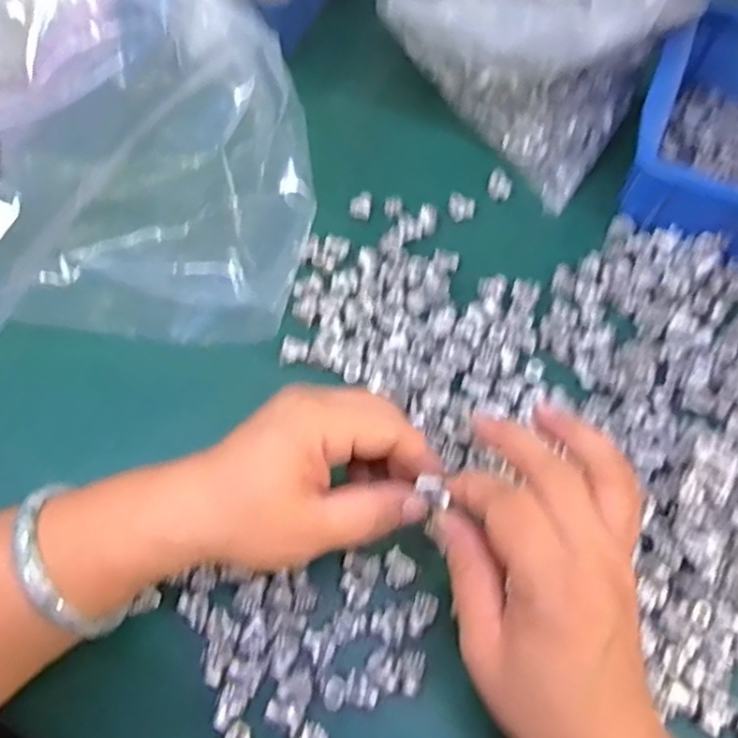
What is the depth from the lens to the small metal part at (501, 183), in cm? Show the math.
Edges: (499, 168), (499, 202)
Actual size across the view ≈ 2.4 cm
Size in the image = 202 - 168 = 34 px
Focal length ≈ 640 px
Distance = focal length × actual size / size in the image = 640 × 2.4 / 34 = 45.2 cm
